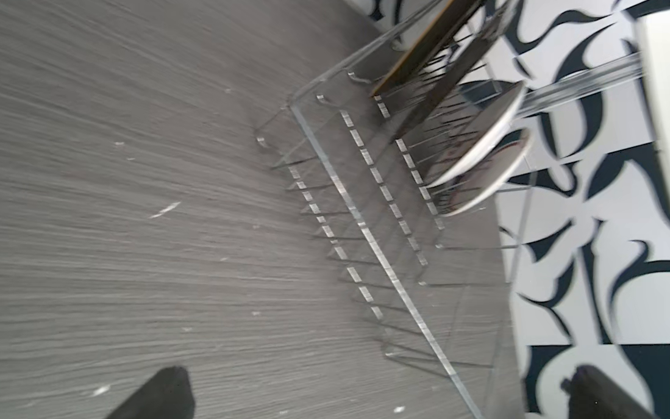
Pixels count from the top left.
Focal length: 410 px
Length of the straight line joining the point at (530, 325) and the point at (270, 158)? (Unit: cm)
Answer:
66 centimetres
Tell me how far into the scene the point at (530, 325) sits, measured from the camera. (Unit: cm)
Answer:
82 centimetres
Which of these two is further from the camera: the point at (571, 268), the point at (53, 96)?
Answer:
the point at (571, 268)
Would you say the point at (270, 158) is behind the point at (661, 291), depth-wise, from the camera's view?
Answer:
no
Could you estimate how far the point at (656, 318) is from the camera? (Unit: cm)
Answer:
67 centimetres
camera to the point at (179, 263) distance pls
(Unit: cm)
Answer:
34 centimetres
